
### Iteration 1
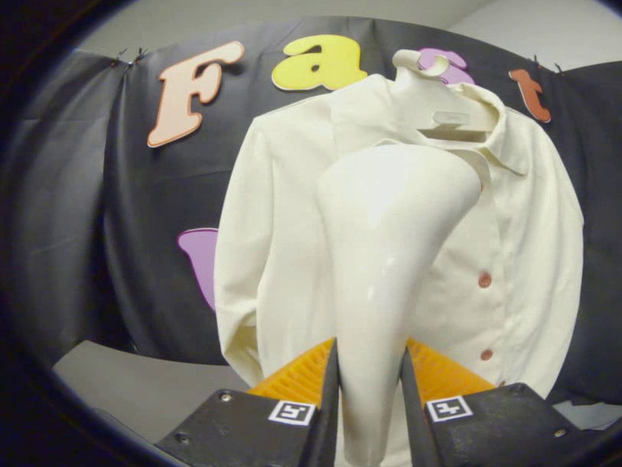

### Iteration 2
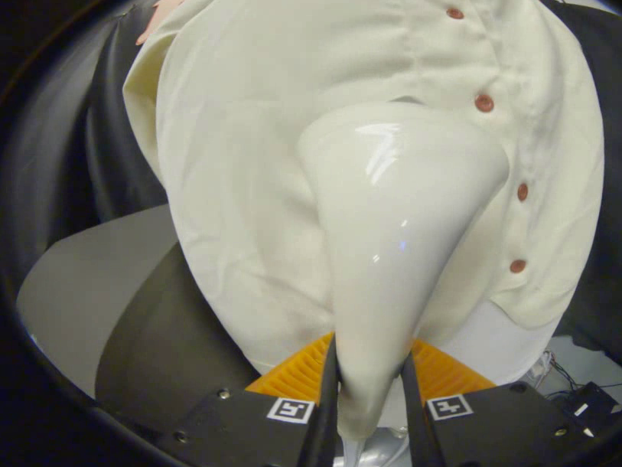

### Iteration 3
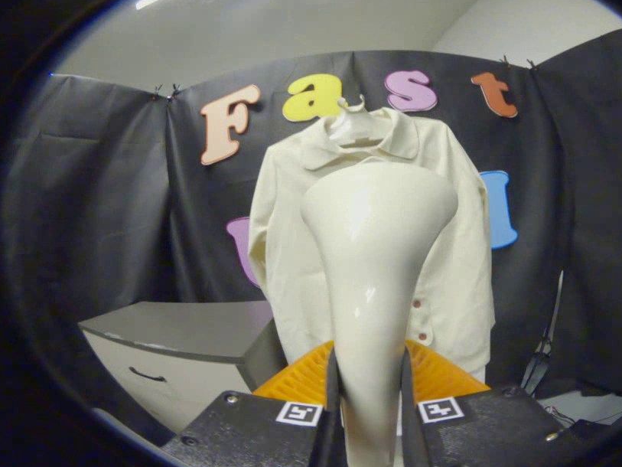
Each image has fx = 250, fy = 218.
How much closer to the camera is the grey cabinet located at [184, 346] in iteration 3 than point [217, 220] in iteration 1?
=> 213 millimeters
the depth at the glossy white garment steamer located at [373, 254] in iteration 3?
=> about 109 millimeters
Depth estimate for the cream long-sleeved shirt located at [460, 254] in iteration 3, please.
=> about 369 millimeters
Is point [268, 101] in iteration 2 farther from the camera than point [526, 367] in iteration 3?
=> no
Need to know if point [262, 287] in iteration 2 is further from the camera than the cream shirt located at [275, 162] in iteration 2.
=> yes
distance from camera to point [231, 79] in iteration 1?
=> about 476 millimeters
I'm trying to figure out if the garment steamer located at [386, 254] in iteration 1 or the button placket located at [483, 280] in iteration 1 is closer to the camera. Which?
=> the garment steamer
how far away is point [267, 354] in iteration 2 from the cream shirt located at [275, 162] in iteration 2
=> about 169 millimeters
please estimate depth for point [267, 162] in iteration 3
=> about 477 millimeters
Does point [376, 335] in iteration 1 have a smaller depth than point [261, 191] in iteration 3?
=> yes
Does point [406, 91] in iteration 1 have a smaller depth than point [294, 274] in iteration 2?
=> no
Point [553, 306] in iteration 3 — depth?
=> about 632 millimeters
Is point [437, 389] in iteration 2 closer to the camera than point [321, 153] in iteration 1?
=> yes
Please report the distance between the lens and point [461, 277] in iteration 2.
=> about 150 millimeters
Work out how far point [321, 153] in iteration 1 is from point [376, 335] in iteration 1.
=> about 160 millimeters
